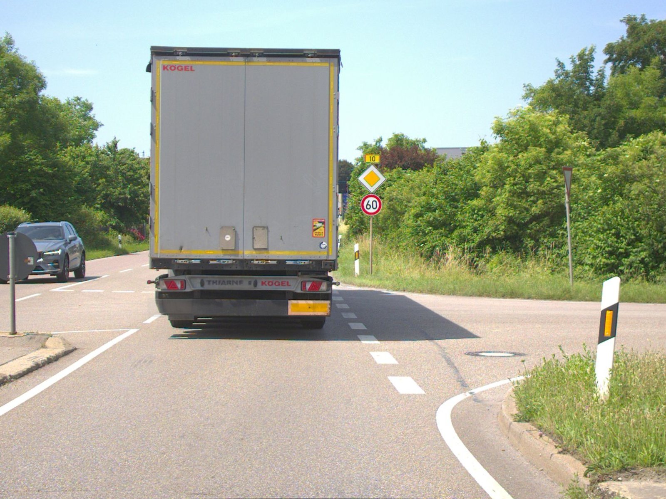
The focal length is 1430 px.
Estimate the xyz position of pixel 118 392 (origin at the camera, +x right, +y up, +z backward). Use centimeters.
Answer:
(-198, -131, -1316)

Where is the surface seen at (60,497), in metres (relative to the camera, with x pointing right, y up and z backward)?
(-1.54, -1.40, -8.06)

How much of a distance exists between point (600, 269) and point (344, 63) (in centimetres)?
2172

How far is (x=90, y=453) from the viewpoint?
31.3 feet

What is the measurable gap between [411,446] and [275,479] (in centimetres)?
172

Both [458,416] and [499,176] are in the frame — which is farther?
[499,176]

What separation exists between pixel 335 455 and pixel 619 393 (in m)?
2.01

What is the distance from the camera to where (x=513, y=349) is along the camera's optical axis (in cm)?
1856

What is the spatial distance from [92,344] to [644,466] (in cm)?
1170

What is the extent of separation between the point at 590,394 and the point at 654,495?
3.30 m

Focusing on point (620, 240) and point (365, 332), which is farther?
point (620, 240)

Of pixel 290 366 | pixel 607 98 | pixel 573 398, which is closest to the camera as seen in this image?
pixel 573 398

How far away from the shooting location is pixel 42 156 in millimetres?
67945

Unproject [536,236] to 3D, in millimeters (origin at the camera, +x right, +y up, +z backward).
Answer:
(6083, 388, -42785)

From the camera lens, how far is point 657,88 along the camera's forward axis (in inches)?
3116

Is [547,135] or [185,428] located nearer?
[185,428]

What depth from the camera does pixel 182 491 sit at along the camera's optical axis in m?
8.19

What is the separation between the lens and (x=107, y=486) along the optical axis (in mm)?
8295

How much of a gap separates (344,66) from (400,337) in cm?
417

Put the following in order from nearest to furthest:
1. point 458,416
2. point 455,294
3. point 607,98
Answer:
1. point 458,416
2. point 455,294
3. point 607,98

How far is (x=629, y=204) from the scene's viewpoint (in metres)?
39.1

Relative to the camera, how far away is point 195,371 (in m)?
15.0

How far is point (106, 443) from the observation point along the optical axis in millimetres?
10015
